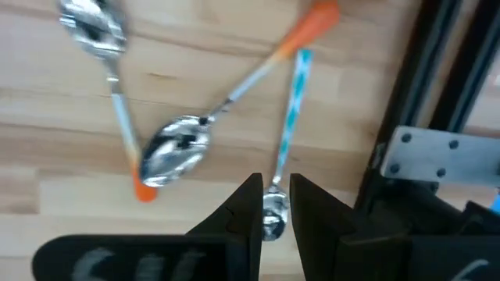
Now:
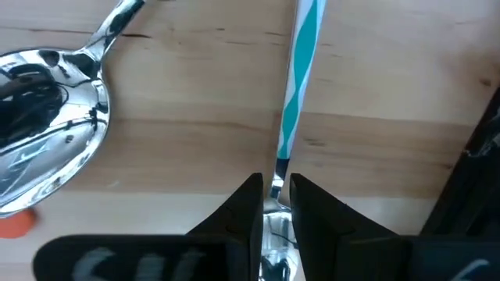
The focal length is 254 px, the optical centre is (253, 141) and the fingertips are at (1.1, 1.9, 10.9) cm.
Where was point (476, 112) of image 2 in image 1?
[369, 147]
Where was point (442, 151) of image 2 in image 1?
[355, 165]
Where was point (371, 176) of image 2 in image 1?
[321, 177]
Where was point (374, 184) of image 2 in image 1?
[323, 182]
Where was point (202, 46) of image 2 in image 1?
[249, 115]
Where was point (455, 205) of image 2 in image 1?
[364, 194]
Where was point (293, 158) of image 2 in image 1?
[284, 166]
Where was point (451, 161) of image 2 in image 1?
[361, 171]
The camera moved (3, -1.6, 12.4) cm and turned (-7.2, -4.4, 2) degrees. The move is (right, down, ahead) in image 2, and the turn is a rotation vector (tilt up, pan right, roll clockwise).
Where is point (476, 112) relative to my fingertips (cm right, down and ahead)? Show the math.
Match in image 1: (369, 147)
Lens distortion: small
With the camera's turn undone = (369, 147) rotated by (7.2, 4.4, -2) degrees = (394, 110)
Parallax in x = 394 - 476 = -82 px
Pixels from centre = 394 - 253 = 141 px
Depth = (focal length · move right - pixels from centre · move ahead) / parallax = (254 · 3 - 141 · 12.4) / (-82) = (762 - 1748.4) / (-82) = -986.4 / (-82) = 12.0 cm
Right of the camera ≈ 10.7 cm
Down from the camera ≈ -1.4 cm
From the fingertips = (right, down, depth) - fingertips = (10.7, -1.4, 12.0) - (1.1, 1.9, 10.9) = (9.6, -3.3, 1.1) cm
Between the fingers? no
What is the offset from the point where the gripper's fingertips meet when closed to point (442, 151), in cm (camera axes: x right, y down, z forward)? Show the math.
Match in image 1: (355, 165)
Lens distortion: small
With the camera's turn undone = (355, 165) rotated by (7.2, 4.4, -2) degrees = (378, 129)
Parallax in x = 378 - 442 = -64 px
Pixels from centre = 378 - 253 = 125 px
Depth = (focal length · move right - pixels from centre · move ahead) / parallax = (254 · 3 - 125 · 12.4) / (-64) = (762 - 1550) / (-64) = -788 / (-64) = 12.3 cm
Right of the camera = (x - centre x) · depth / focal length = (442 - 253) · 12.3 / 254 = 9.2 cm
Down from the camera = (y - centre y) · depth / focal length = (151 - 141) · 12.3 / 254 = 0.5 cm
From the fingertips = (right, down, depth) - fingertips = (9.2, 0.5, 12.3) - (1.1, 1.9, 10.9) = (8.1, -1.4, 1.4) cm
Between the fingers? no
